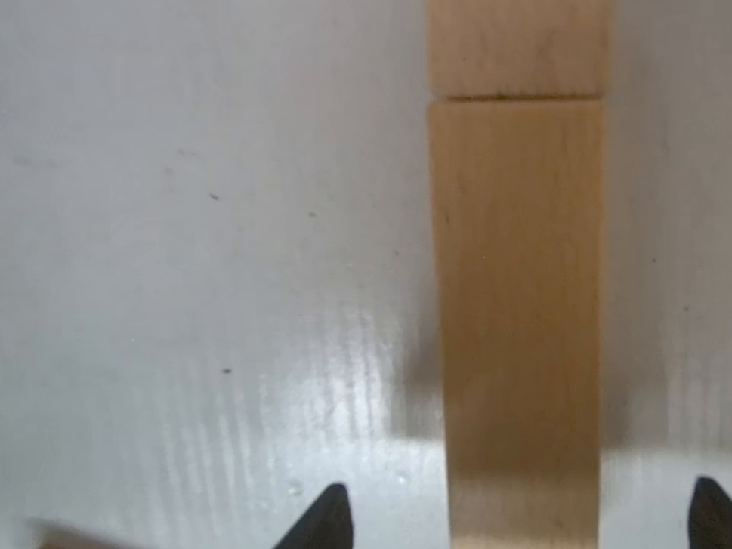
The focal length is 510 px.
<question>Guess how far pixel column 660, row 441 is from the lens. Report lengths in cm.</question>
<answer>It's roughly 10.0 centimeters from the lens.</answer>
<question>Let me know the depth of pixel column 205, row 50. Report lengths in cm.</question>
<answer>Depth: 10.2 centimeters.</answer>
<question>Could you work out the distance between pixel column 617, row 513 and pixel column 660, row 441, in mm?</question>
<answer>Straight line: 19 millimeters.</answer>
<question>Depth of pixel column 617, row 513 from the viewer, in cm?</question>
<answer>It's about 10.8 centimeters away.</answer>
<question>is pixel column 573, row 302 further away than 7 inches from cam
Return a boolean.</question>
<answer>false</answer>
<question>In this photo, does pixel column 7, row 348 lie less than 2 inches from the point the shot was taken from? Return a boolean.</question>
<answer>false</answer>
